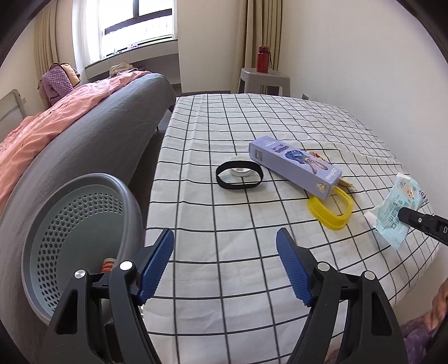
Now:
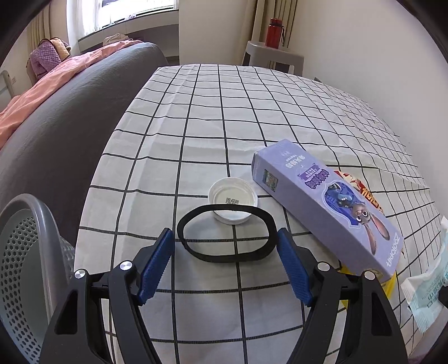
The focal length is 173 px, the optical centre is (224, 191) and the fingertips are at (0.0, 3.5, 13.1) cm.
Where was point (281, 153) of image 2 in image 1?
[263, 141]
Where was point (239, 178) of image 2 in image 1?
[242, 156]
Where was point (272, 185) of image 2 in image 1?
[260, 157]
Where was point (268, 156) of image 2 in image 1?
[256, 143]
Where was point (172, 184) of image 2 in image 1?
[207, 161]
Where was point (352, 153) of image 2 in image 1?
[316, 142]
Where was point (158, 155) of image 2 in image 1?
[196, 148]
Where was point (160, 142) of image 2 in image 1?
[196, 142]
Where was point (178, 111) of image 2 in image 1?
[201, 127]
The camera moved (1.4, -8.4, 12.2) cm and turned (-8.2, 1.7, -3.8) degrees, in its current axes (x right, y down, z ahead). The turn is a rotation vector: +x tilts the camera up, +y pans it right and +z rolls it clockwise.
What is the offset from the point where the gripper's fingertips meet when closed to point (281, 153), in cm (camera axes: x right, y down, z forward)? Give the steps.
In image 1: (263, 141)
Lens distortion: small
Without the rotation = (263, 141) rotated by (8.2, -1.7, 3.8) degrees = (264, 116)
Parallax in y = 116 − 153 = -37 px
Pixels from centre = 116 − 191 = -75 px
Depth = (focal length × move down − pixels from centre × move ahead) / parallax = (173 × (-8.4) − (-75) × 12.2) / (-37) = (-1453.2 − (-915)) / (-37) = -538.2 / (-37) = 14.5 cm
Right of the camera ≈ 5.0 cm
Down from the camera ≈ -3.3 cm
From the fingertips = (right, down, depth) − fingertips = (5.0, -3.3, 14.5) − (0.0, 3.5, 13.1) = (5.0, -6.8, 1.4) cm
Would the fingertips close on that exact spot? no
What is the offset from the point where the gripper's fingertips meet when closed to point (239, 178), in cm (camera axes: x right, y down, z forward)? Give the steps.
In image 1: (242, 156)
Lens distortion: small
Without the rotation = (242, 156) rotated by (8.2, -1.7, 3.8) degrees = (241, 131)
Parallax in y = 131 − 178 = -47 px
Pixels from centre = 131 − 191 = -60 px
Depth = (focal length × move down − pixels from centre × move ahead) / parallax = (173 × (-8.4) − (-60) × 12.2) / (-47) = (-1453.2 − (-732)) / (-47) = -721.2 / (-47) = 15.3 cm
Right of the camera = (x − centre x) × depth / focal length = (239 − 224) × 15.3 / 173 = 1.3 cm
Down from the camera = (y − centre y) × depth / focal length = (178 − 191) × 15.3 / 173 = -1.1 cm
From the fingertips = (right, down, depth) − fingertips = (1.3, -1.1, 15.3) − (0.0, 3.5, 13.1) = (1.3, -4.6, 2.2) cm
Would the fingertips close on that exact spot? no
